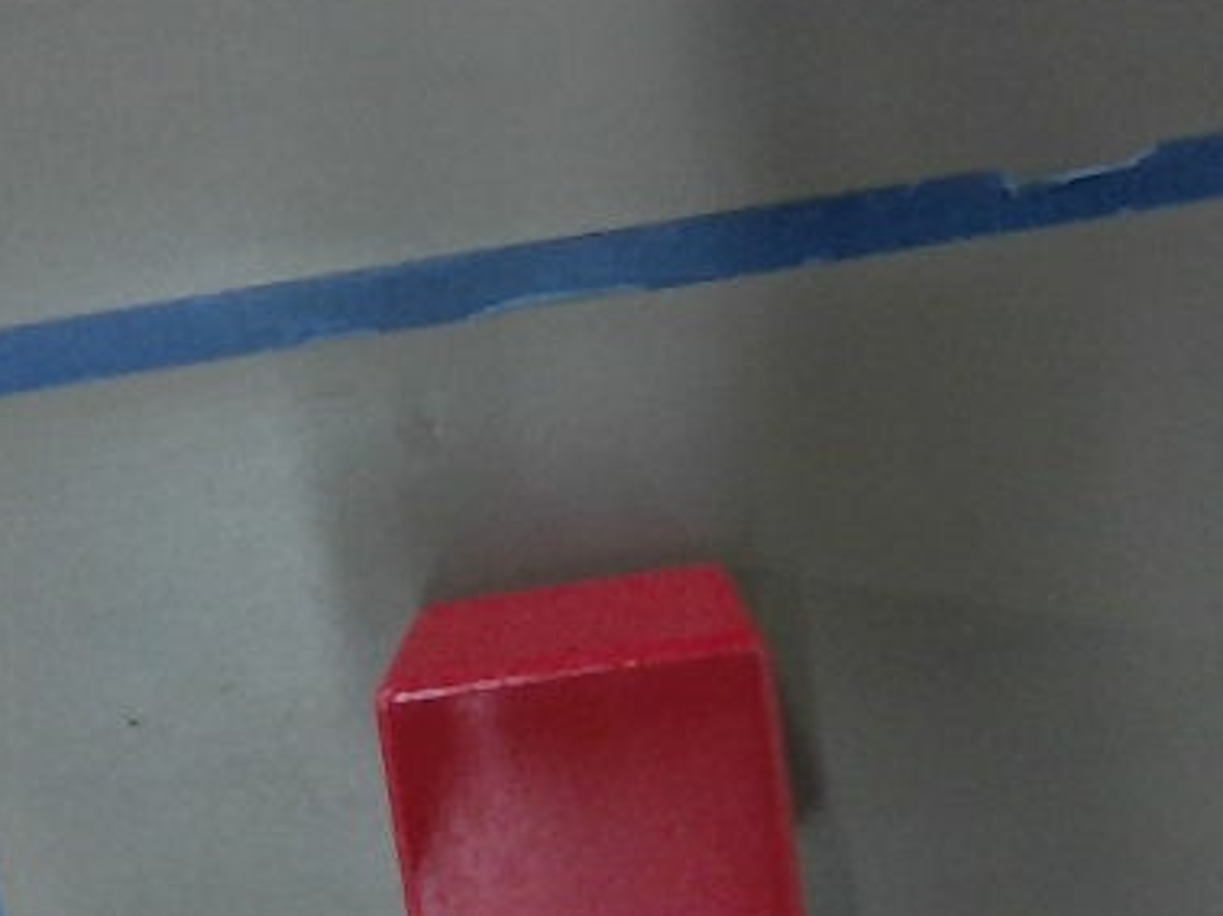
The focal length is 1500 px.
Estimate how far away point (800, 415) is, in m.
0.228
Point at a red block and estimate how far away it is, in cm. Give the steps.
Pixel: (583, 736)
Endpoints: (395, 836), (783, 781)
Apparent size = √((783 − 395)² + (836 − 781)²) = 392 px
Real size ≈ 4.8 cm
Distance from the camera = focal length × real size / apparent size = 1500 × 4.8 / 392 = 18.4 cm
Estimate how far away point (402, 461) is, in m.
0.228
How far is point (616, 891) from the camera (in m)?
0.185
